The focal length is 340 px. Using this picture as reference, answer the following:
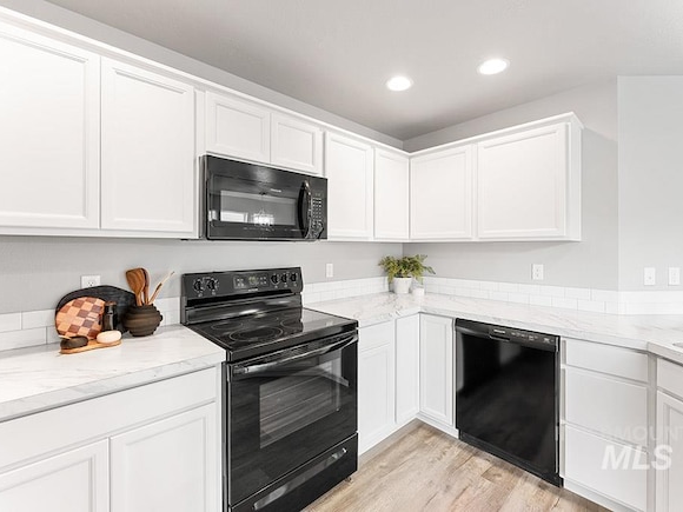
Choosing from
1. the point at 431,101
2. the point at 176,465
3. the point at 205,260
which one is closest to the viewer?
the point at 176,465

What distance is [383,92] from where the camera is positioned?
8.18ft

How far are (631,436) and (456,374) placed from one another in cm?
99

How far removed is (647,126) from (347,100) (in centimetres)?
208

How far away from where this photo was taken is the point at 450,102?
8.70 feet

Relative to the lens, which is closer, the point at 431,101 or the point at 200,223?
the point at 200,223

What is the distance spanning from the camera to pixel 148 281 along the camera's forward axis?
1922mm

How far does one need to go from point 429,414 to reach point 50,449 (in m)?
2.27

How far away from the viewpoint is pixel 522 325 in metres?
2.06

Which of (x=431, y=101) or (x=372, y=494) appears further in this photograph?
(x=431, y=101)

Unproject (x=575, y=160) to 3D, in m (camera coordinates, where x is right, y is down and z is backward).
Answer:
(1.60, -0.65, -2.25)

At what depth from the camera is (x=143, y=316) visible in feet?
5.71

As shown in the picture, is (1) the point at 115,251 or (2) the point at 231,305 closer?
(1) the point at 115,251

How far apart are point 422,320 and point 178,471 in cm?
183

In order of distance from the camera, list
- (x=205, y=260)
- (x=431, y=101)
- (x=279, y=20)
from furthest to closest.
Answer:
(x=431, y=101)
(x=205, y=260)
(x=279, y=20)

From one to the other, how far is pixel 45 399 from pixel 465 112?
3.13 m

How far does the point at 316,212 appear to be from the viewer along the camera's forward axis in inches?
90.2

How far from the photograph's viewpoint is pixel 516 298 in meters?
2.70

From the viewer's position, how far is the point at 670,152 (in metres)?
2.17

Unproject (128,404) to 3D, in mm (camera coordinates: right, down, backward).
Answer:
(-790, 553, -1282)

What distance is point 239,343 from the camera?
5.37 feet

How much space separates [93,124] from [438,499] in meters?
2.60

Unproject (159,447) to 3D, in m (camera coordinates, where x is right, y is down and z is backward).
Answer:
(-0.72, 0.76, -1.36)
